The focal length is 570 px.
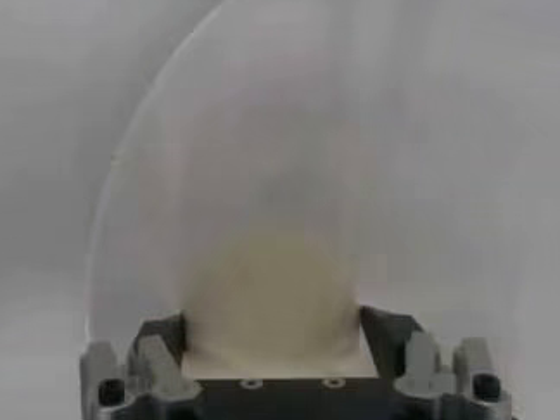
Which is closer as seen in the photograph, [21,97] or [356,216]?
[21,97]

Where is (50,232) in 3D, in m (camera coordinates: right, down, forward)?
(-0.094, 0.009, 0.229)

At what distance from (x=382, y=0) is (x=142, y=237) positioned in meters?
0.134

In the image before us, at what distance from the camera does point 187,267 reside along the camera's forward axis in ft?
0.751

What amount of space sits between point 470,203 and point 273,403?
0.484 ft

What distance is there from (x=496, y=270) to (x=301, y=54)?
133mm

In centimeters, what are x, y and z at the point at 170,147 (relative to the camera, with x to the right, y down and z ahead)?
(-4.2, -2.4, 21.6)

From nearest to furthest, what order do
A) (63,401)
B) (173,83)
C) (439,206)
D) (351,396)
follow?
(351,396), (173,83), (63,401), (439,206)

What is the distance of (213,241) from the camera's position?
0.233m

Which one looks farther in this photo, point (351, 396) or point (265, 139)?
point (265, 139)

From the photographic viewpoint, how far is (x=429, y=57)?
0.807 feet

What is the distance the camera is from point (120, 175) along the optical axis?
8.18 inches

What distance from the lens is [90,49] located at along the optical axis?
226 millimetres

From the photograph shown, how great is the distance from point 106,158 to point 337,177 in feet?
0.320

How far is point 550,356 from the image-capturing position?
0.898 feet

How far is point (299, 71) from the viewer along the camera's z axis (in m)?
0.231

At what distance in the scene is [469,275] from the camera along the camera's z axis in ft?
0.863

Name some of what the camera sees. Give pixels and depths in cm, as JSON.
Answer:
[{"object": "baozi", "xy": [272, 294], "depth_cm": 22.9}]
